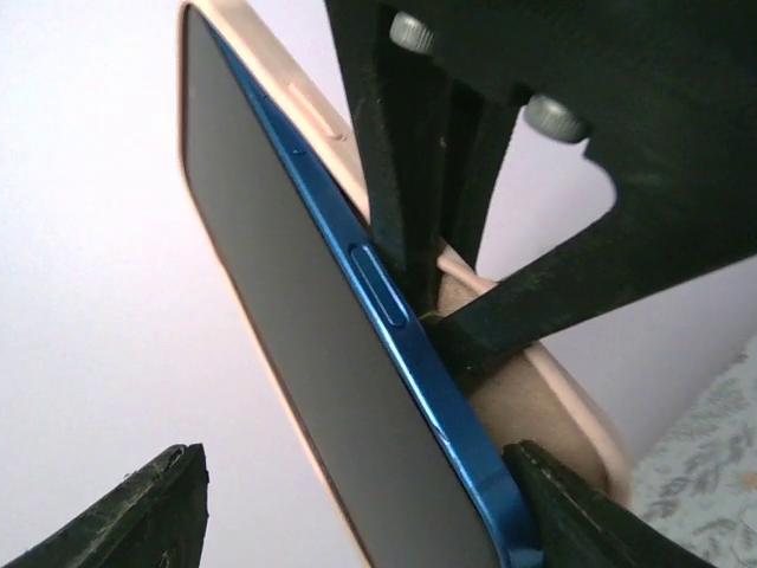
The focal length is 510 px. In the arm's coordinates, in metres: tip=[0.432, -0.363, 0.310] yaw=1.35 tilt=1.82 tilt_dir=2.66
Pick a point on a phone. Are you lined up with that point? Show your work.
Phone: at (405, 454)
Spot straight below the gripper: (421, 530)
Gap right in the picture ≈ 0.008 m (measured in the arm's xy plane; from this camera angle, the point appears left of the landing spot)
Gap up in the picture ≈ 0.003 m
Picture right, in the arm's axes = (cos(yaw), sin(yaw)) = (cos(1.35), sin(1.35)) = (0.219, 0.976)
Picture up, in the arm's axes = (-sin(yaw), cos(yaw)) = (-0.976, 0.219)
Move = gap right · picture right + gap up · picture up = 0.008 · (0.219, 0.976) + 0.003 · (-0.976, 0.219) = (-0.001, 0.008) m
New position = tip + move = (0.432, -0.363) + (-0.001, 0.008) = (0.431, -0.355) m
Length of the move = √((-0.001)² + 0.008²) = 0.008 m
Lined up (within 0.02 m)? 0.008 < 0.02, so yes
